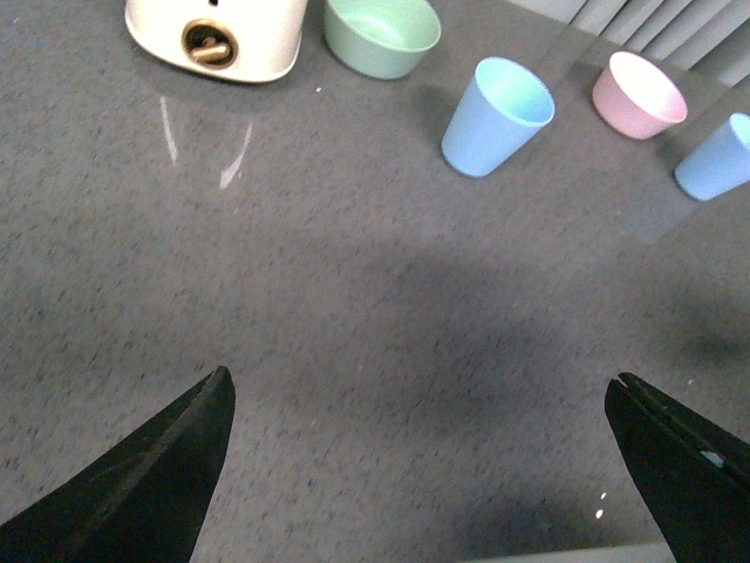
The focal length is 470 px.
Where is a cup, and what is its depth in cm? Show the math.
Position in the image: (715, 157)
Edges: (704, 141), (743, 183)
Size in the image = sqrt((743 - 704)^2 + (183 - 141)^2) = 57 px
Actual size: about 6.3 cm
Distance = focal length * actual size / size in the image = 470 * 6.3 / 57 = 51.9 cm
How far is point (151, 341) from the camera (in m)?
0.27
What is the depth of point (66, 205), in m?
0.29
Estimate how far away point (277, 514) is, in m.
0.25
